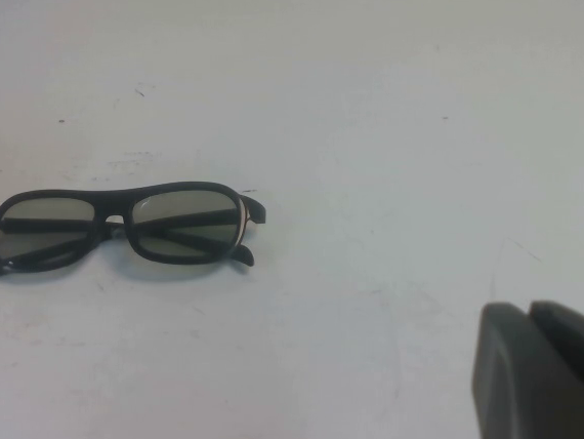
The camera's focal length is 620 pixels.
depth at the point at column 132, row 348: 32.9 cm
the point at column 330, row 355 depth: 32.2 cm
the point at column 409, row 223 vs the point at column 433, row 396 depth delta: 9.0 cm
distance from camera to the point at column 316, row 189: 41.5 cm
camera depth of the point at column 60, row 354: 32.8 cm
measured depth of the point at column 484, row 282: 35.2 cm
